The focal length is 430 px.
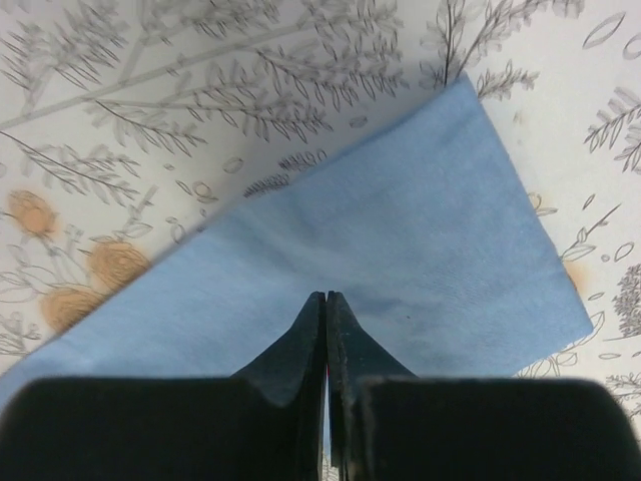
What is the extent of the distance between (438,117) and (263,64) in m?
0.058

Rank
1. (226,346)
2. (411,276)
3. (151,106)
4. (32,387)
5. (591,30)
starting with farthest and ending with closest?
(226,346) → (411,276) → (151,106) → (591,30) → (32,387)

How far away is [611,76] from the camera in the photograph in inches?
5.09

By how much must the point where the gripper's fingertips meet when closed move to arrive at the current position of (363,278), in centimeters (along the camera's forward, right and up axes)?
(2.5, 1.5, 0.5)

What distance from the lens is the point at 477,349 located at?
7.42 inches

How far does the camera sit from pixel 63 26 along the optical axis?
13.6 centimetres

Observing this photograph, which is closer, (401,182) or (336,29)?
(336,29)

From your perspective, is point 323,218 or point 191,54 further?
point 323,218

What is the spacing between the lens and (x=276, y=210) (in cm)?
16.3

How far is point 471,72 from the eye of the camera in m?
0.132

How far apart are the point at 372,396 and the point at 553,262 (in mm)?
157

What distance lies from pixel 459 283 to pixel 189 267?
11.0 cm

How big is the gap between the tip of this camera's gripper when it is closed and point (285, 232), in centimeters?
3.3

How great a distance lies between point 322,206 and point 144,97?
0.071 m

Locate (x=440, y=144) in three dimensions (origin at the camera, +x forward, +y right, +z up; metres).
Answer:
(0.143, 0.040, 0.032)

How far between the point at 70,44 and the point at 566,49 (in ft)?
0.503

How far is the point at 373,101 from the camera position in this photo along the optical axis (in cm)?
14.0

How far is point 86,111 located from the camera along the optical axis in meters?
0.150

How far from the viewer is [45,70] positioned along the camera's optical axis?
0.144 m

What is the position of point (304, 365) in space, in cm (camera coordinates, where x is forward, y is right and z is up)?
(8.2, -0.3, -2.4)

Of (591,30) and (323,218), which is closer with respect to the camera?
(591,30)

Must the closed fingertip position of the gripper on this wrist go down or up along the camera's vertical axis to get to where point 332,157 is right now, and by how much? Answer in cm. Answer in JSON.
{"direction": "up", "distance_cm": 4.9}

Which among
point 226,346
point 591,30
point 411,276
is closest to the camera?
point 591,30

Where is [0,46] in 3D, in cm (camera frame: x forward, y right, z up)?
(14.1, -10.3, 6.3)

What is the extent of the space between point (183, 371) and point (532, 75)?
19.3cm

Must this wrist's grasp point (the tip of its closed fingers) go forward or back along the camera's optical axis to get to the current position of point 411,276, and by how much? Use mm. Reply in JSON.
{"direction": "forward", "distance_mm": 22}

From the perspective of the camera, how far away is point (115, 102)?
148mm
